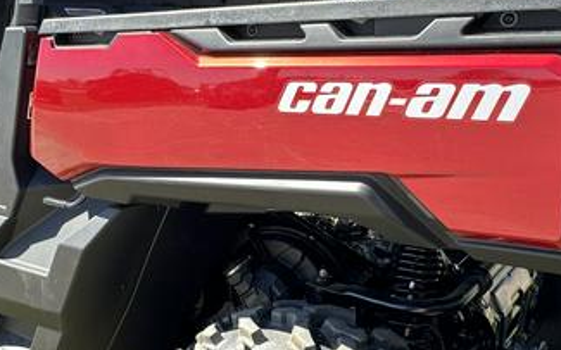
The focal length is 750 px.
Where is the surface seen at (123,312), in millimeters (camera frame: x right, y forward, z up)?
(-517, 2410, -456)

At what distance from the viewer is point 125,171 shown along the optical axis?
205cm

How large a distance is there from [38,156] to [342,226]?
121 cm

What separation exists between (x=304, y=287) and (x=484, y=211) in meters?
1.04

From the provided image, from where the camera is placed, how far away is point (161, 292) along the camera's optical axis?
2508 mm

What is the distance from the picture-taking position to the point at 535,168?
152cm

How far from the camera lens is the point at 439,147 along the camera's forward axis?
1.60m

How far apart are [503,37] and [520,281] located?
5.46 feet

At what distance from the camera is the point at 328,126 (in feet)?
5.63

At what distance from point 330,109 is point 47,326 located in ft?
4.06

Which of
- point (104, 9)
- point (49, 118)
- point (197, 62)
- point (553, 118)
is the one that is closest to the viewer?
point (553, 118)

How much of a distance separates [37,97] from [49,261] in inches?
20.6

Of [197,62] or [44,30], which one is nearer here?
[197,62]

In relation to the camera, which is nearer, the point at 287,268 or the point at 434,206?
the point at 434,206

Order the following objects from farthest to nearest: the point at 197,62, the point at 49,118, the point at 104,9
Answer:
the point at 104,9 → the point at 49,118 → the point at 197,62

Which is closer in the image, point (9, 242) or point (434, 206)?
point (434, 206)

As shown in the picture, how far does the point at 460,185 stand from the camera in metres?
1.60

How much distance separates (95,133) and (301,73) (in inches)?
26.5

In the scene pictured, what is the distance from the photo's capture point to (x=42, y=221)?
242 centimetres

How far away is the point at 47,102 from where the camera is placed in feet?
7.24

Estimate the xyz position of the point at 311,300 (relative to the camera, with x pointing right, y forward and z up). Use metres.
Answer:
(0.10, 2.48, -0.42)

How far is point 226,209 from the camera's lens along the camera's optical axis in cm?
210

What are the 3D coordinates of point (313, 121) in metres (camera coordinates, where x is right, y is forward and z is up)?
(0.07, 1.73, 0.12)
